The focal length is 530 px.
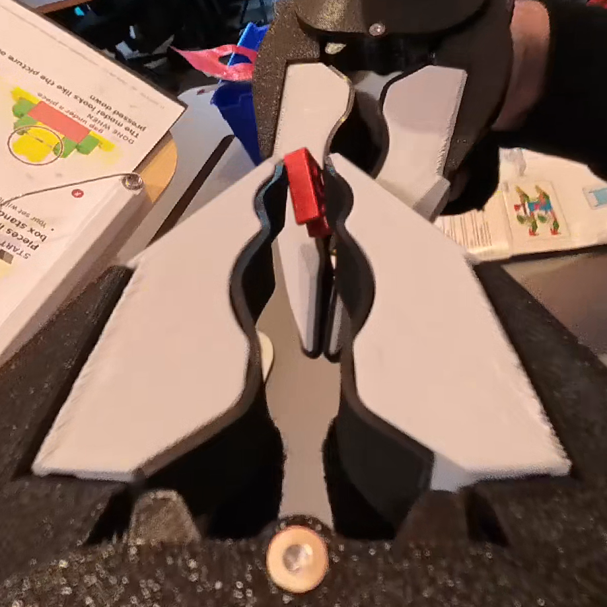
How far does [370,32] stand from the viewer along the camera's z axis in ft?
0.56

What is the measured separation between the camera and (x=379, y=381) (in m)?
0.08

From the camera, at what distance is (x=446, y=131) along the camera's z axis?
161mm

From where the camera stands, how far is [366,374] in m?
0.08

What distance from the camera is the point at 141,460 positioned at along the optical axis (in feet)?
0.22

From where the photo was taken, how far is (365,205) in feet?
0.36

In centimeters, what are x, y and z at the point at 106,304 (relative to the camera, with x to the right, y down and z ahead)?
(-3.2, -0.1, 8.8)

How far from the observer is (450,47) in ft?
0.55

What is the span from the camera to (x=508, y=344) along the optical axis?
81mm

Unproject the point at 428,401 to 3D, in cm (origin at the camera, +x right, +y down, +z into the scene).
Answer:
(1.7, 1.2, 7.4)

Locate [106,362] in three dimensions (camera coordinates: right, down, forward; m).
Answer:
(-0.028, 0.007, 0.079)

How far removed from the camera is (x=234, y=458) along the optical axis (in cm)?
7.6
